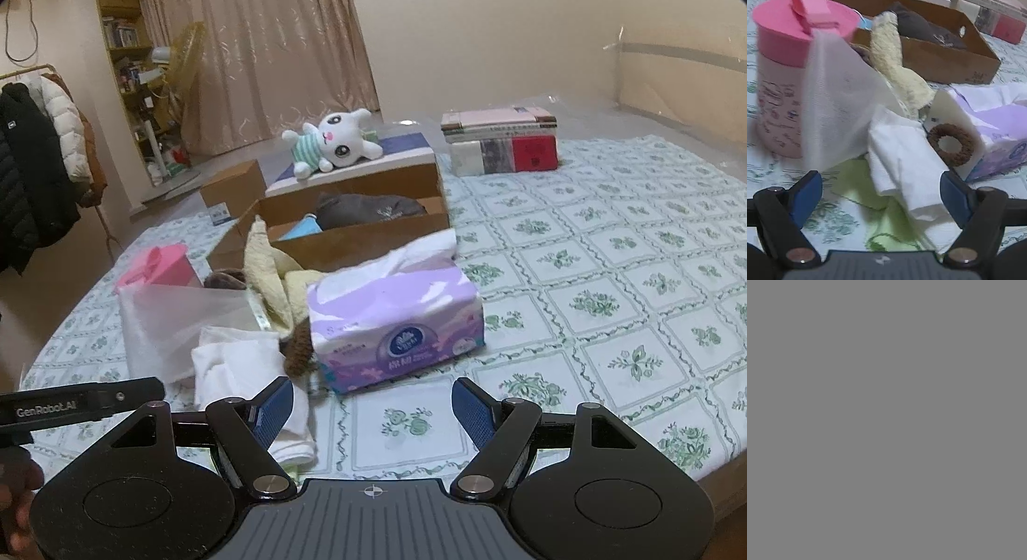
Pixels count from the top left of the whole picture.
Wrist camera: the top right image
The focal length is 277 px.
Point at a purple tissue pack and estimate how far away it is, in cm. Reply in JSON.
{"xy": [1004, 130], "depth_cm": 27.2}
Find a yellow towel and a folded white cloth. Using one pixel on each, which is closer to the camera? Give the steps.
Yellow towel: pixel (901, 71), depth ≈ 31.6 cm
Folded white cloth: pixel (908, 167), depth ≈ 20.9 cm
Compare the depths: 20.9 < 31.6
Answer: folded white cloth
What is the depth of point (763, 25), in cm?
18.5
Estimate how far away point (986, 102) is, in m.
0.29
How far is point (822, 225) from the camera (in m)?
0.22
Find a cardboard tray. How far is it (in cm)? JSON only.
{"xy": [949, 59], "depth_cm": 41.1}
